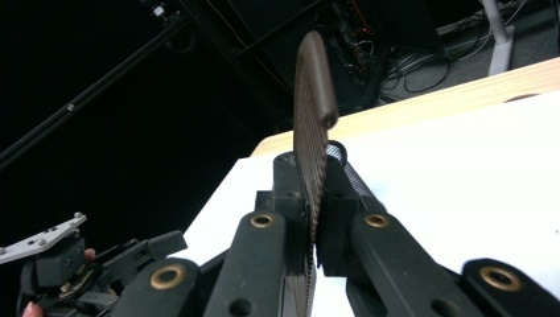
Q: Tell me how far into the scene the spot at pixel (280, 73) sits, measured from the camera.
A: 158 centimeters
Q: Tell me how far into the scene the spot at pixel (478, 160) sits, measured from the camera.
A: 29 centimeters
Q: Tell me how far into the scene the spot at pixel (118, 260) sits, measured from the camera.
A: 30 centimeters
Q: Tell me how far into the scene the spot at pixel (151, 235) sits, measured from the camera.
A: 122 centimeters
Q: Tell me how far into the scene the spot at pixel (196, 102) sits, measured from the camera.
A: 146 centimeters
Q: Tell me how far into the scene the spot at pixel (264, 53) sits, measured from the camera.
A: 150 centimeters
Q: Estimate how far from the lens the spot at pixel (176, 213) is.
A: 132 centimeters
